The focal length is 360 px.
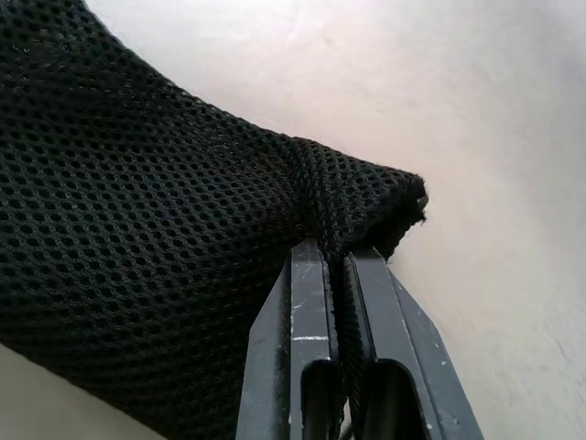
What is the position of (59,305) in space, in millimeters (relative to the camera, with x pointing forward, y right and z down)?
(75, -49, 18)

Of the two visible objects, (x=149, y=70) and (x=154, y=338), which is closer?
(x=154, y=338)

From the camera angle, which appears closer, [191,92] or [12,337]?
[12,337]

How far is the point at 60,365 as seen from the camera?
3.18 inches

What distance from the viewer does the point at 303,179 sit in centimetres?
9.8

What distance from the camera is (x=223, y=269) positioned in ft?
0.290

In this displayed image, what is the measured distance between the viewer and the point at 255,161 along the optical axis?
10.7 cm

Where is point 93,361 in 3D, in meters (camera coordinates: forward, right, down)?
(0.075, -0.042, 0.030)

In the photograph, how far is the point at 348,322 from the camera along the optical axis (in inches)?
2.60

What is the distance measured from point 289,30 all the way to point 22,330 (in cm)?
13.3

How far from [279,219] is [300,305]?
0.122 feet

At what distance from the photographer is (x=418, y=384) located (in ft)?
0.176

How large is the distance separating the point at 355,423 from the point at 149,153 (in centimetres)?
8.2

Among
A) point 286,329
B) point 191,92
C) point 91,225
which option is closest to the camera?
point 286,329

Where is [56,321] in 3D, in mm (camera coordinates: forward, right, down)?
(74, -50, 21)

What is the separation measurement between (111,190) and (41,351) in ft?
0.131

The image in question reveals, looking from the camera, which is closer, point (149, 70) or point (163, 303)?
point (163, 303)

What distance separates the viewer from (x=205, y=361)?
3.14 inches

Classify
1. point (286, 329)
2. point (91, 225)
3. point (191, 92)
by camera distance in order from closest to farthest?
1. point (286, 329)
2. point (91, 225)
3. point (191, 92)

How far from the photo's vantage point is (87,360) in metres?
0.075

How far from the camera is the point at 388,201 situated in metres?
0.087

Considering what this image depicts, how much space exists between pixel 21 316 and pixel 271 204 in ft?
0.203

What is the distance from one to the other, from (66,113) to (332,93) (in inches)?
3.65
